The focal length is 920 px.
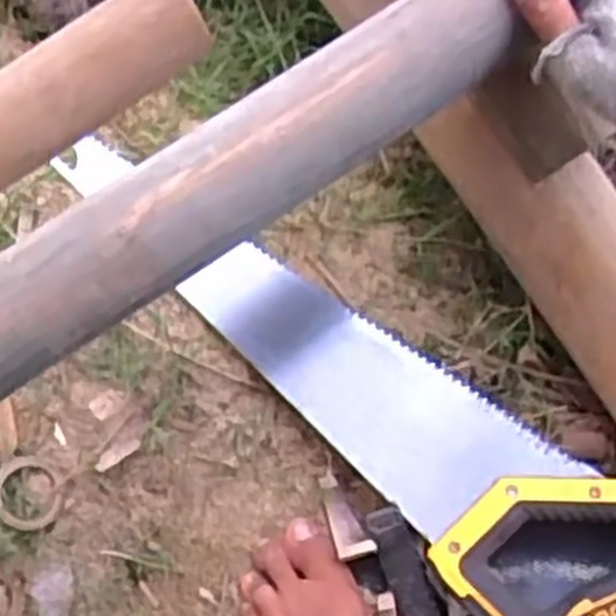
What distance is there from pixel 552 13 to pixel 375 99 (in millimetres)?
97

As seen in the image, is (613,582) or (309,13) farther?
(309,13)

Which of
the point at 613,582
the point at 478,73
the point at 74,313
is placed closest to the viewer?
the point at 74,313

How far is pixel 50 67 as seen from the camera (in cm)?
37.2

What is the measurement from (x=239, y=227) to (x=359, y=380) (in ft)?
0.684

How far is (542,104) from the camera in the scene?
57.5 cm

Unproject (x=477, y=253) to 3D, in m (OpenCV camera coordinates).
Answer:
(0.128, -0.041, 0.717)

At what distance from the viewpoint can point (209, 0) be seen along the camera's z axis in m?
0.773

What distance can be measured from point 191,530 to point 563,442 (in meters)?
0.280

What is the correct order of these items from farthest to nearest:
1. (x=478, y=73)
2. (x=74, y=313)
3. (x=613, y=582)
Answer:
(x=613, y=582)
(x=478, y=73)
(x=74, y=313)

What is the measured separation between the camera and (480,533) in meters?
0.628

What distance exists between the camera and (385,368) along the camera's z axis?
2.175 ft

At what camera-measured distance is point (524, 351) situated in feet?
2.278

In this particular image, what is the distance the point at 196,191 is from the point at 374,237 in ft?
0.855

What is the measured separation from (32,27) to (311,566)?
47.3 cm

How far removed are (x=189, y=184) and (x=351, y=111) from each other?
9.3 centimetres

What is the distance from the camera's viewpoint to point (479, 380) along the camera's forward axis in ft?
2.236

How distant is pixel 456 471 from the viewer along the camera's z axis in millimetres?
651

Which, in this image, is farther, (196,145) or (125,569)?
(125,569)

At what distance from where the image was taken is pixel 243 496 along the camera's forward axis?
2.212 feet

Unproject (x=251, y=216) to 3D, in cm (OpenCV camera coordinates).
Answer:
(-3.0, -4.8, 49.3)

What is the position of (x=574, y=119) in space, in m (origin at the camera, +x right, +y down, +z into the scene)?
(0.158, -0.112, 0.574)

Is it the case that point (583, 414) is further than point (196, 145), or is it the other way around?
point (583, 414)
